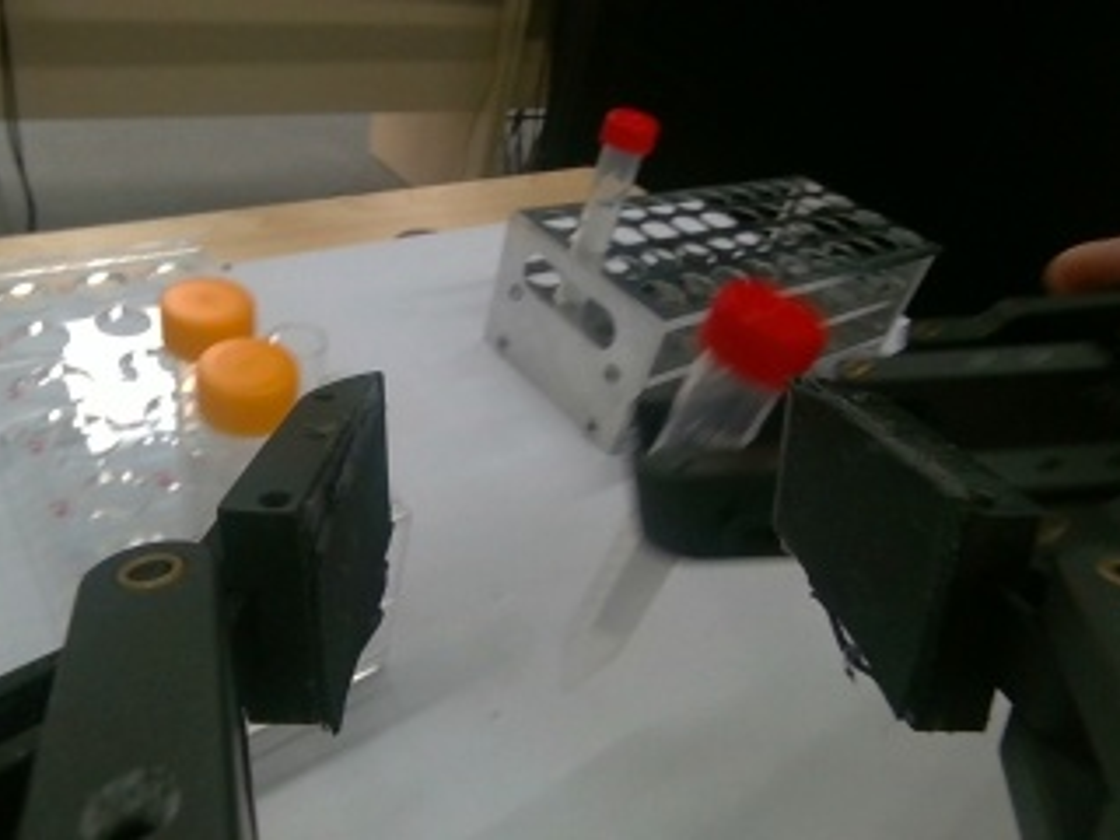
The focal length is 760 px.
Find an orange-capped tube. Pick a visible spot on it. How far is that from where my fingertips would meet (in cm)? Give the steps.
Where the fingertips would meet: at (576, 463), depth: about 11.2 cm
Orange-capped tube: at (204, 302), depth: about 16.9 cm
Ahead = object depth - fingertip depth = 16.9 - 11.2 = 5.7 cm
Right of the fingertips: about -7.7 cm
Down from the fingertips: about -3.3 cm
Straight-line distance = sqrt(ahead^2 + right^2 + down^2) = sqrt(5.7^2 + (-7.7)^2 + (-3.3)^2) = 10.1 cm
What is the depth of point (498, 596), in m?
0.27
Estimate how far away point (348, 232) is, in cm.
51.0
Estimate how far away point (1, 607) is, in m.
0.23
